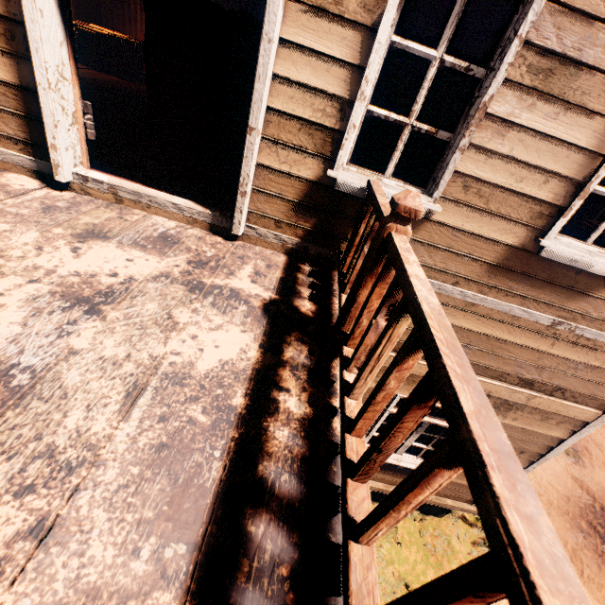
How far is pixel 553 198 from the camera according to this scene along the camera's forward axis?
8.44 feet

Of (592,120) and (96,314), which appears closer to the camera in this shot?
(96,314)

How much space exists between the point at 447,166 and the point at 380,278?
1550 mm

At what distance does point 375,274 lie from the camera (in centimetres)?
173

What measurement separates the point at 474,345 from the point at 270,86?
3339 millimetres

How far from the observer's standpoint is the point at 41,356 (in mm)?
1486

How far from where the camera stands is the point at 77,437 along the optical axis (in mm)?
1255

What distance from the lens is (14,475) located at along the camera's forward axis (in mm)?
1102

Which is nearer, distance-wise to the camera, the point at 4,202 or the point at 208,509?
the point at 208,509

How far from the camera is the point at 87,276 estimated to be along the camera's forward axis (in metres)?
2.02

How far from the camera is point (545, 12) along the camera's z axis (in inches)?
77.3

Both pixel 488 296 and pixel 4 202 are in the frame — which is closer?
pixel 4 202

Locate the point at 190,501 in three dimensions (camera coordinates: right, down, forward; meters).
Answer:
(-0.44, 0.78, 1.19)

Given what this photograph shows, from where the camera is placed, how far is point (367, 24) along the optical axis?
2.06 meters

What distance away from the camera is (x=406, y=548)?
5707 mm

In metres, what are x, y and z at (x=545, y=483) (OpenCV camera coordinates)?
(6.25, 4.65, 7.77)

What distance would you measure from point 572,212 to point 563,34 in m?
1.29

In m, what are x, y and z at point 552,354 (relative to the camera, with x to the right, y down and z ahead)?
(2.92, 0.61, 3.53)

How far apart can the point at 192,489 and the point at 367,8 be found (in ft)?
9.74

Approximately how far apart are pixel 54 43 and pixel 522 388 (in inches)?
229

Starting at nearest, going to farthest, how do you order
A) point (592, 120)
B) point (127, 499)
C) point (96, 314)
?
point (127, 499)
point (96, 314)
point (592, 120)

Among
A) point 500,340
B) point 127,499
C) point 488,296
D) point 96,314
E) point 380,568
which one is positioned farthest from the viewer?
point 380,568

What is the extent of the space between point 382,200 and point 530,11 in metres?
1.49
